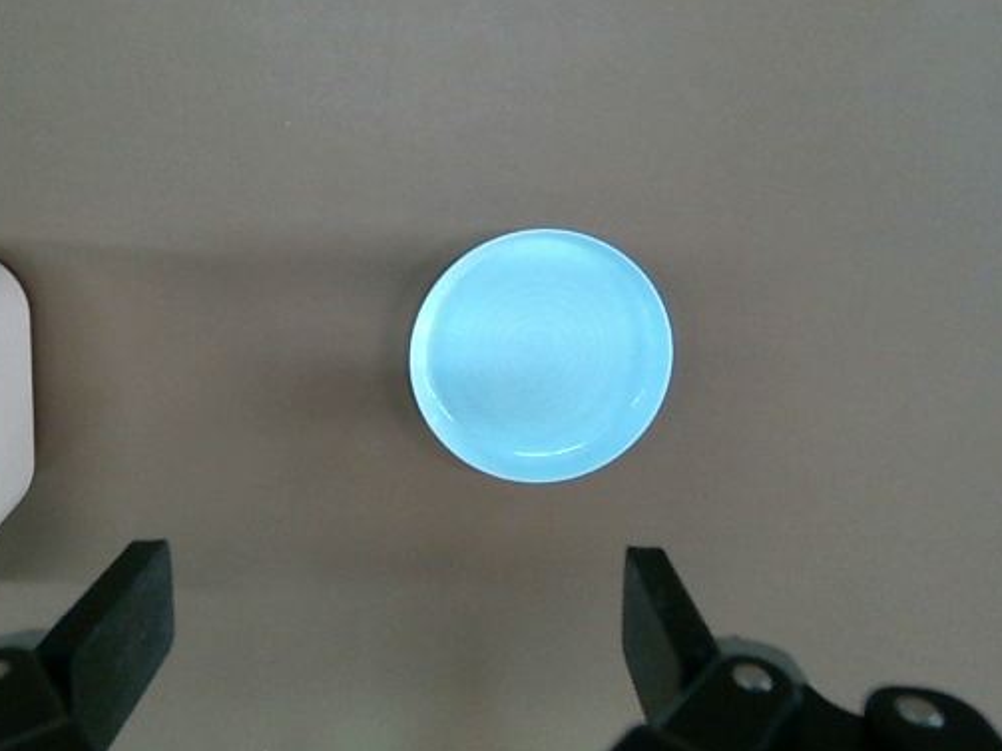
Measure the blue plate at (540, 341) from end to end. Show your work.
Real size: about 18.5 cm
Edge pixels: (411, 355), (672, 355)
Apparent size = 672 - 411 = 261 px
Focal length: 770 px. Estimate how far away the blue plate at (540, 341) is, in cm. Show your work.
Depth = focal length * real size / apparent size = 770 * 18.5 / 261 = 54.6 cm
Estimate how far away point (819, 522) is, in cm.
59.4
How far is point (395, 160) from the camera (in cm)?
52.9
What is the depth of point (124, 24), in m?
0.505
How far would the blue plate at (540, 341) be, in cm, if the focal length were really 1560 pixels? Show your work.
Depth = focal length * real size / apparent size = 1560 * 18.5 / 261 = 110.6 cm
